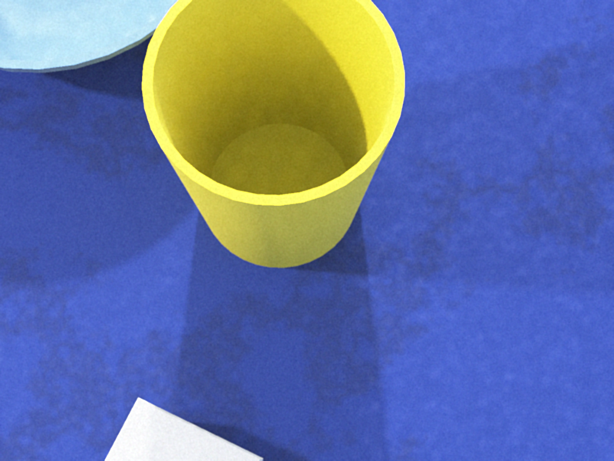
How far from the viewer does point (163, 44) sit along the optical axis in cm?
57.0

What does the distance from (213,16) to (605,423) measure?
19.1 centimetres

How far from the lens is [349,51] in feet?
1.965

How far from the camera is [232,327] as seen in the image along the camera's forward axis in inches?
25.46

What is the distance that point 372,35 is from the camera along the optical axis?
1.892ft

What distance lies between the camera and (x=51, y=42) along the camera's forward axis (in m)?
0.669

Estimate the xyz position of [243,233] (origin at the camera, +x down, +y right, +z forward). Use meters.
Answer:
(0.001, -0.020, 0.601)

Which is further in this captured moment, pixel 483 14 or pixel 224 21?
pixel 483 14

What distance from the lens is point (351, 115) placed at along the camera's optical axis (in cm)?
62.9

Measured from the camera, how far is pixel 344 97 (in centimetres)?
62.6

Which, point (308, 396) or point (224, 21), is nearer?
point (224, 21)

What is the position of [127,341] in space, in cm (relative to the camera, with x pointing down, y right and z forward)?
(3.8, -6.1, 64.5)

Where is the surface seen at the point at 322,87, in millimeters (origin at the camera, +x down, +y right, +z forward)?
(-48, 5, 632)

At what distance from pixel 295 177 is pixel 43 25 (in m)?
0.107

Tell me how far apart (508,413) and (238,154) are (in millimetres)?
130

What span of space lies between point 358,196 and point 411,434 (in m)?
0.091

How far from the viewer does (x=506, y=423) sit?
63.6 centimetres

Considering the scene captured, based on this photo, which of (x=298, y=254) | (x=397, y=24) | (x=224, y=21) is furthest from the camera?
(x=397, y=24)

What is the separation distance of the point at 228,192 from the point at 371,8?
72 millimetres

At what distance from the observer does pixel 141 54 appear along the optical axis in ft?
2.223

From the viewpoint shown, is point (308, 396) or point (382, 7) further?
point (382, 7)

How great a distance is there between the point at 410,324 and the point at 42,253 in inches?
5.12

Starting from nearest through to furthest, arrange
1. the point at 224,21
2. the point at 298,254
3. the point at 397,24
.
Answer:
the point at 224,21
the point at 298,254
the point at 397,24
